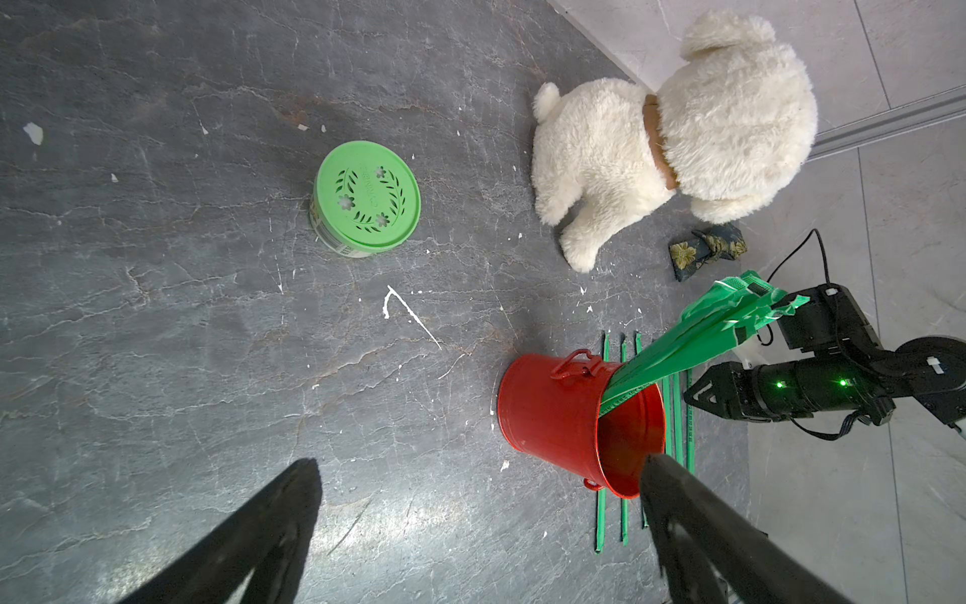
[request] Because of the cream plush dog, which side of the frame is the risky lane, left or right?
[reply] right
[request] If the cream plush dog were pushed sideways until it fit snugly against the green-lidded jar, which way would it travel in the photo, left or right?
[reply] left
